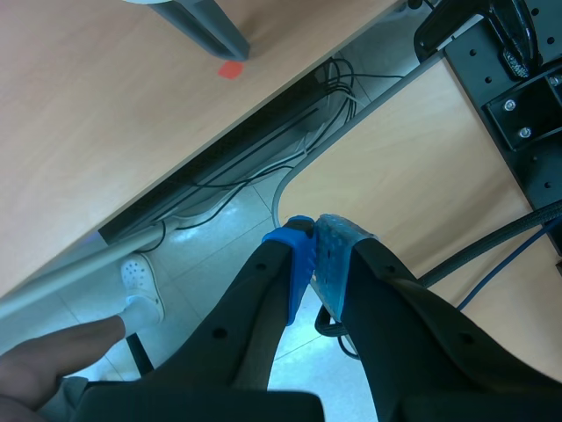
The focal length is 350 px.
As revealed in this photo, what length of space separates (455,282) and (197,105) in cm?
35.8

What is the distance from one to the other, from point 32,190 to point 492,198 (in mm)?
552

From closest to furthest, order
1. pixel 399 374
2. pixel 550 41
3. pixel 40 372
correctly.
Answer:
1. pixel 399 374
2. pixel 550 41
3. pixel 40 372

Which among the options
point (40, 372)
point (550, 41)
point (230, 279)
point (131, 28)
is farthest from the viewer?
point (230, 279)

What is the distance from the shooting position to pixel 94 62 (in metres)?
0.41

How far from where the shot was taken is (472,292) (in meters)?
0.38

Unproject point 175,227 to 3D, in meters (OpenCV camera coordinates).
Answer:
(-0.382, 0.032, 1.222)

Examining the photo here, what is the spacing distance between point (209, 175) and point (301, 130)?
23.4 cm

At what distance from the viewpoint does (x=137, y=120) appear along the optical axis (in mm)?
412

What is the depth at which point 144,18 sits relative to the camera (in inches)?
15.29

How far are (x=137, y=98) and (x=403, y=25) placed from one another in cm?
90.2

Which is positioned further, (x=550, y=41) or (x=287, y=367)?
(x=287, y=367)

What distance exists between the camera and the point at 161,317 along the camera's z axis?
1.25 m

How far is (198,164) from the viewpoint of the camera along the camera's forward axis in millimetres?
574

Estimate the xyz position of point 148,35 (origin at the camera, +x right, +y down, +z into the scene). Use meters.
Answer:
(-0.154, -0.209, 0.391)

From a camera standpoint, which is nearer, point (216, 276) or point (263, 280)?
point (263, 280)

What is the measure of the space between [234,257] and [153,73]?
0.89 m

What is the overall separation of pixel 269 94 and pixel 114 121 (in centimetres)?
19.2

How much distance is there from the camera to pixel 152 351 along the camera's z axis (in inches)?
53.24

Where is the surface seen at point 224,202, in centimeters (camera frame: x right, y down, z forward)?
(-20.3, -5.4, 119.2)

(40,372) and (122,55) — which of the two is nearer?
(122,55)

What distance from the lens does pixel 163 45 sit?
15.40 inches

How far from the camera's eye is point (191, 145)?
16.14 inches
